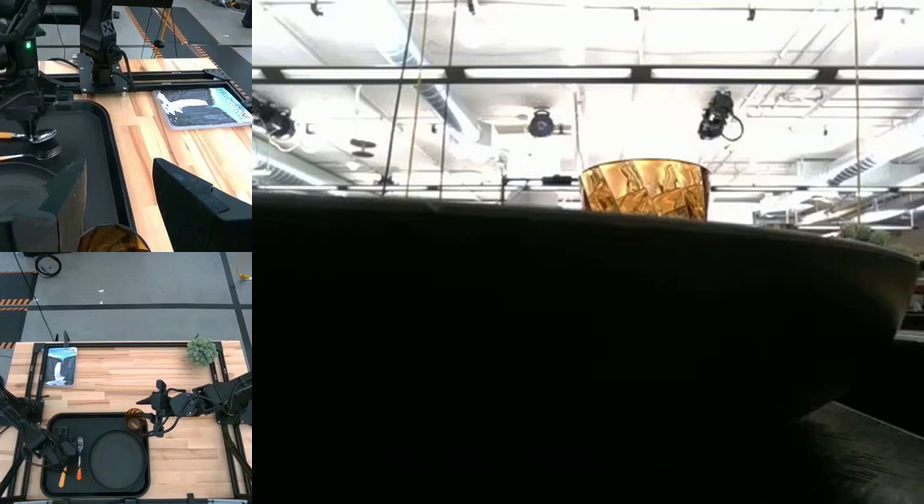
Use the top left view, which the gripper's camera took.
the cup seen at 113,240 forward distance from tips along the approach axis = 110 mm
